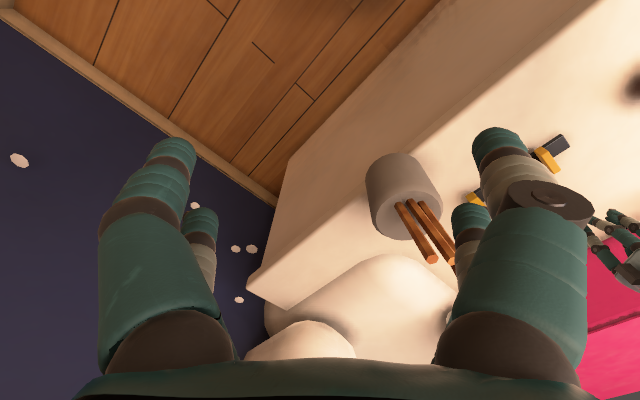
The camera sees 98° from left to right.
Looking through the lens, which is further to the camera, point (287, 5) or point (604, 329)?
point (287, 5)

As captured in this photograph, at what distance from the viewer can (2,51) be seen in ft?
2.835

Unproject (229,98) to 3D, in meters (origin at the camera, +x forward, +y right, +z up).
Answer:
(1.320, -0.432, 0.484)

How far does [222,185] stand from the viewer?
3.936ft

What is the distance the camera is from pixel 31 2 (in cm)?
112.2

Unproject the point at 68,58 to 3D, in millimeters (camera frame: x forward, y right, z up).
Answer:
(1180, -1073, 603)

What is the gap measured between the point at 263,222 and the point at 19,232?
749 mm

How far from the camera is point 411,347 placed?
85.8 centimetres

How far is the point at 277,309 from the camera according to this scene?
0.903 meters

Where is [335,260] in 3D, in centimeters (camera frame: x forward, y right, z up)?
(73.0, 4.1, -16.0)

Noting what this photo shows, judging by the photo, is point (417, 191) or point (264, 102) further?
point (264, 102)

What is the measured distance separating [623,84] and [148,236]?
0.712 metres

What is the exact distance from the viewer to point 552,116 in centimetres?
50.0

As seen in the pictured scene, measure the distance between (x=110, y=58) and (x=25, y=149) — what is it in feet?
2.354

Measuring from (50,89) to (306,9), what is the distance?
94.1cm

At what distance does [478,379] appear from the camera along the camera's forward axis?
36 millimetres

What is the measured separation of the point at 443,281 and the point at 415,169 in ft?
1.400

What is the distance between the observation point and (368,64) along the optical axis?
1.220m

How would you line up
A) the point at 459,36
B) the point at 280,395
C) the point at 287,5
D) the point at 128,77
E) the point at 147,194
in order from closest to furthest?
the point at 280,395 → the point at 147,194 → the point at 459,36 → the point at 287,5 → the point at 128,77

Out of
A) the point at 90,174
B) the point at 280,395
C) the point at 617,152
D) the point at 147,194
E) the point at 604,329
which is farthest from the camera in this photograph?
the point at 90,174

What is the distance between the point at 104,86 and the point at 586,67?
1.617m

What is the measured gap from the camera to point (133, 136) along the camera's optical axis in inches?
40.22

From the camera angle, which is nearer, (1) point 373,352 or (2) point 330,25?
(1) point 373,352
